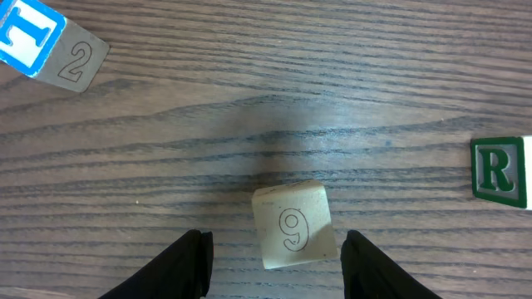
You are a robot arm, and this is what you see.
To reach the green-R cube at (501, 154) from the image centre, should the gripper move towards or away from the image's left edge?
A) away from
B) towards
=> A
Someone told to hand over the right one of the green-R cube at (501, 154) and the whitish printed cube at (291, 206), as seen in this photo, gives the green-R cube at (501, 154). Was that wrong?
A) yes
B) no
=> B
